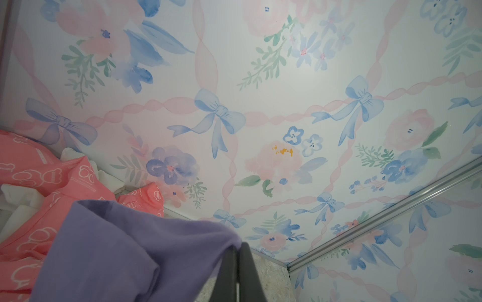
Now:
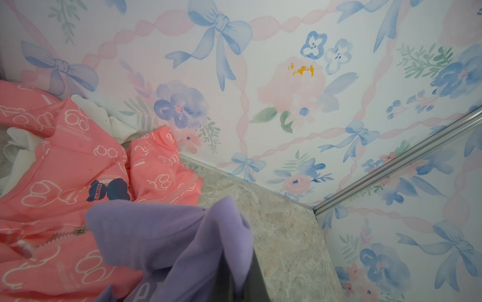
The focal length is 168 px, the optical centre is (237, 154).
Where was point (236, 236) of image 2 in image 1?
moved
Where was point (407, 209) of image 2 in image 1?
[369, 276]
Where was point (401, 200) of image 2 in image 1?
[363, 266]
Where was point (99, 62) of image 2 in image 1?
[102, 124]
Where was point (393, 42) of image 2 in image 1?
[352, 141]
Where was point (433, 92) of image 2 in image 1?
[383, 178]
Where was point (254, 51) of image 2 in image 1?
[245, 133]
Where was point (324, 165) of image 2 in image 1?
[298, 226]
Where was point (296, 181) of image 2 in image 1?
[272, 238]
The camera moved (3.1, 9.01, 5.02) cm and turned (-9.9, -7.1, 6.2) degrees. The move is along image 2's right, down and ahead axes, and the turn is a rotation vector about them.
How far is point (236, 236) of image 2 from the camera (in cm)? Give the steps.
Same point in image 1: it moved, so can't triangulate
Depth by eye ~ 7.5 cm
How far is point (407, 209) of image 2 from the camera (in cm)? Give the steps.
Same point in image 1: (369, 276)
Lens distortion: small, but non-square pixels can throw off triangulation
Depth by eye ~ 61.3 cm
